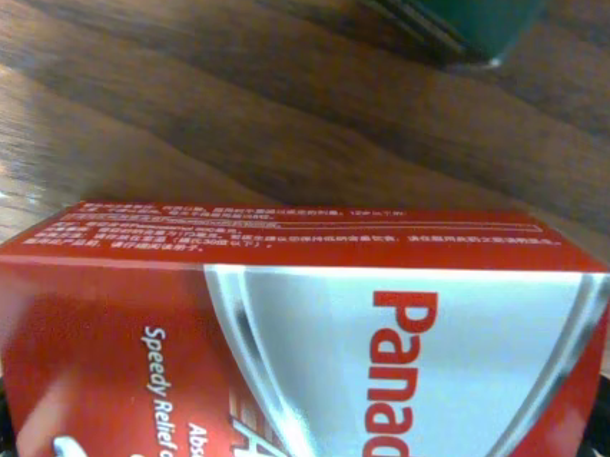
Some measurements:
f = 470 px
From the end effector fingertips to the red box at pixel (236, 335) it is 3.6 cm.
